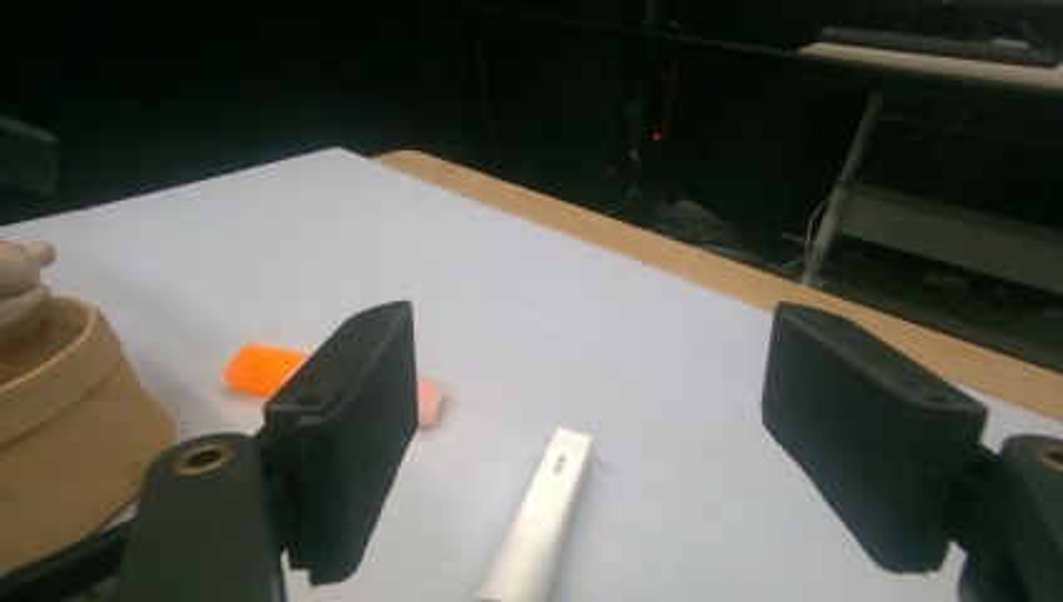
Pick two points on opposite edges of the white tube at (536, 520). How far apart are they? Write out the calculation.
True span ≈ 1.9 cm
Edge pixels: (520, 512), (565, 534)
Apparent span = √((565 − 520)² + (534 − 512)²) = 50 px
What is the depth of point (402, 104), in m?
1.39
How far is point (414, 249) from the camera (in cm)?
43.2
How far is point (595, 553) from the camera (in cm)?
22.0
